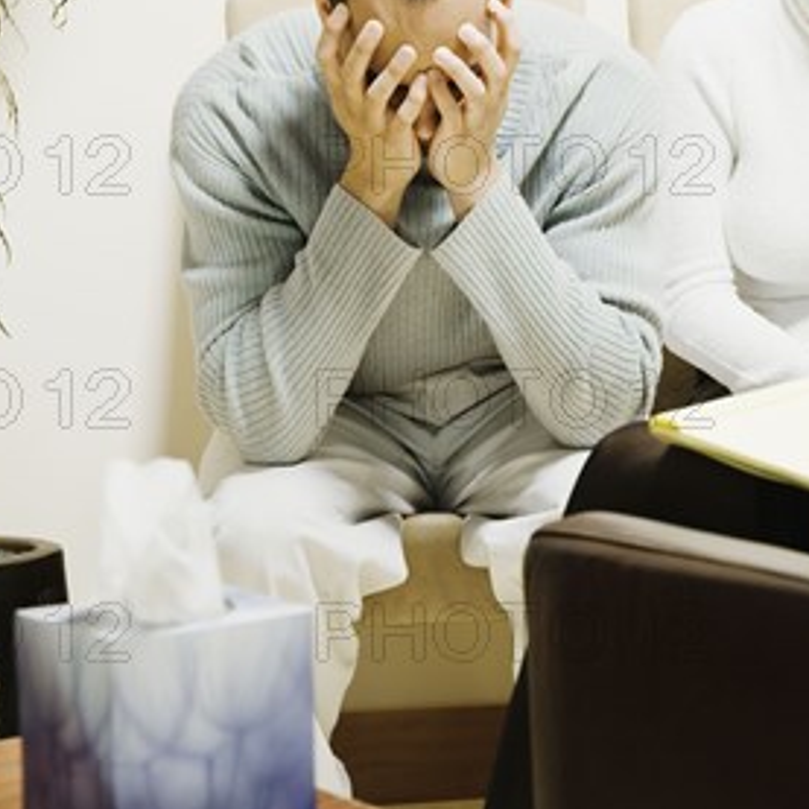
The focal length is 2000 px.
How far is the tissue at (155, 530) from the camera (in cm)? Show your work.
Opposite edges: (163, 457), (163, 624)
True size ≈ 7.7 cm
Size in the image = 624 - 457 = 167 px
Distance from the camera = focal length * true size / size in the image = 2000 * 7.7 / 167 = 92.2 cm
